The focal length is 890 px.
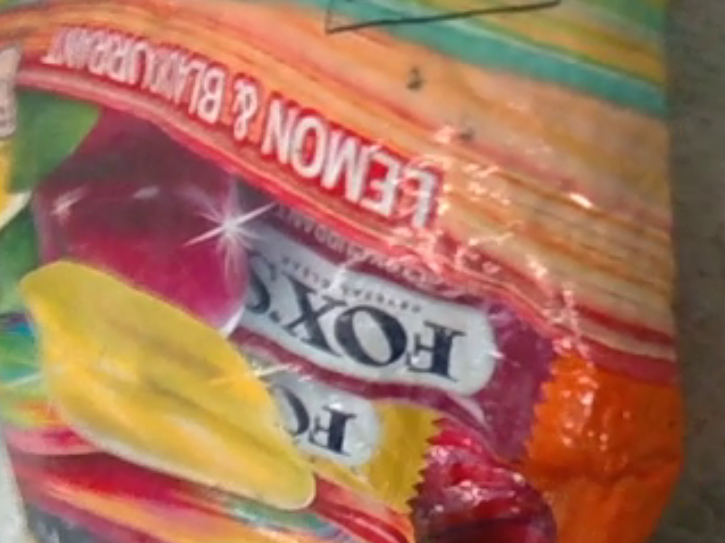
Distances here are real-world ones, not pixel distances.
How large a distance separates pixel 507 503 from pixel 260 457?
0.032 metres

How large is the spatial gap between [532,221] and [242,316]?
35 millimetres

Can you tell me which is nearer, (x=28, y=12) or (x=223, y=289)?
(x=223, y=289)

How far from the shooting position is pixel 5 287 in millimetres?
127

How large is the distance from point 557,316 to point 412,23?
0.087 feet

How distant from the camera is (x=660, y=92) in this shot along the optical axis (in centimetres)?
6.5

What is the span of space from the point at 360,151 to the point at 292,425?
1.20 inches

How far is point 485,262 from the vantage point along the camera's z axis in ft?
0.231

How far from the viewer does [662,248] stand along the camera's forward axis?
0.216 feet

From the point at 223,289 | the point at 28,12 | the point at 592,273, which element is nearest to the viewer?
the point at 592,273

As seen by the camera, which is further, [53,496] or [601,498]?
[53,496]

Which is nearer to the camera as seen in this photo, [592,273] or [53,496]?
[592,273]

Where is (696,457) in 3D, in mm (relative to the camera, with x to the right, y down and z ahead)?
(33, 19, 85)

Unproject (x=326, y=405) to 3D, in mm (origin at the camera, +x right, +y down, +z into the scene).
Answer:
(-3, 13, 87)

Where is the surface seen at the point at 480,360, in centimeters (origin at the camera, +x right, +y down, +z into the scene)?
(1.0, 0.7, 7.4)

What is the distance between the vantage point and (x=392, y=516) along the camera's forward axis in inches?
3.48

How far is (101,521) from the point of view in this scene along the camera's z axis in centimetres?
12.6

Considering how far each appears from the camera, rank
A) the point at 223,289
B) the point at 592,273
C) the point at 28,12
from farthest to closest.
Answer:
the point at 28,12 > the point at 223,289 > the point at 592,273

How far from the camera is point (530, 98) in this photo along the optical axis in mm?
67

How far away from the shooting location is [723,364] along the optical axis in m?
0.081

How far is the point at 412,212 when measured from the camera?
0.073 metres
